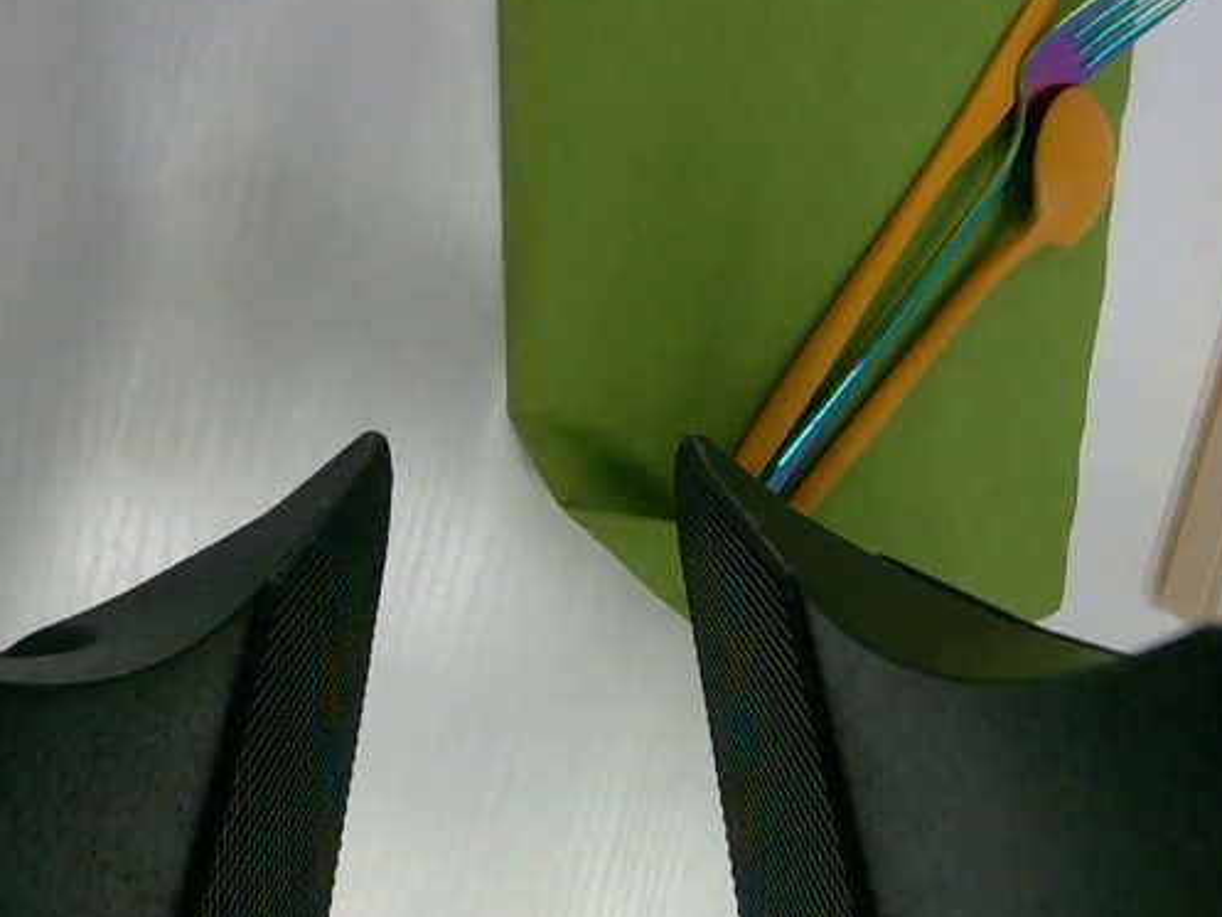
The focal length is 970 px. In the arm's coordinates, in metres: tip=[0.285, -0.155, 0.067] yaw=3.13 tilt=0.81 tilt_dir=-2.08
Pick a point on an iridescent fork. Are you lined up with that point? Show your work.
Iridescent fork: pixel (1129, 8)
Spot straight below the gripper: (405, 384)
Error right in the picture ≈ 0.209 m
Error up in the picture ≈ 0.087 m
Picture right, in the arm's axes = (cos(yaw), sin(yaw)) = (cos(3.13), sin(3.13)) = (-1.000, 0.012)
Picture up, in the arm's axes = (-sin(yaw), cos(yaw)) = (-0.012, -1.000)
Move = error right × picture right + error up × picture up = 0.209 × (-1.000, 0.012) + 0.087 × (-0.012, -1.000) = (-0.210, -0.084) m
Target = tip + move = (0.285, -0.155) + (-0.210, -0.084) = (0.075, -0.239) m
Distance to move = √((-0.210)² + (-0.084)²) = 0.226 m
Lined up (within 0.02 m)? 0.226 ≥ 0.02, so no
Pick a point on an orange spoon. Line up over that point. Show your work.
Orange spoon: pixel (1075, 148)
Spot straight below the gripper: (405, 384)
Error right in the picture ≈ 0.192 m
Error up in the picture ≈ 0.049 m
Picture right, in the arm's axes = (cos(yaw), sin(yaw)) = (cos(3.13), sin(3.13)) = (-1.000, 0.012)
Picture up, in the arm's axes = (-sin(yaw), cos(yaw)) = (-0.012, -1.000)
Move = error right × picture right + error up × picture up = 0.192 × (-1.000, 0.012) + 0.049 × (-0.012, -1.000) = (-0.193, -0.047) m
Target = tip + move = (0.285, -0.155) + (-0.193, -0.047) = (0.092, -0.202) m
Distance to move = √((-0.193)² + (-0.047)²) = 0.199 m
Already lined up (within 0.02 m)? 0.199 ≥ 0.02, so no
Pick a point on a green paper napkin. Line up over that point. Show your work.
Green paper napkin: pixel (731, 94)
Spot straight below the gripper: (405, 384)
Error right in the picture ≈ 0.079 m
Error up in the picture ≈ 0.060 m
Picture right, in the arm's axes = (cos(yaw), sin(yaw)) = (cos(3.13), sin(3.13)) = (-1.000, 0.012)
Picture up, in the arm's axes = (-sin(yaw), cos(yaw)) = (-0.012, -1.000)
Move = error right × picture right + error up × picture up = 0.079 × (-1.000, 0.012) + 0.060 × (-0.012, -1.000) = (-0.080, -0.059) m
Target = tip + move = (0.285, -0.155) + (-0.080, -0.059) = (0.205, -0.214) m
Distance to move = √((-0.080)² + (-0.059)²) = 0.099 m
Already lined up (within 0.02 m)? 0.099 ≥ 0.02, so no
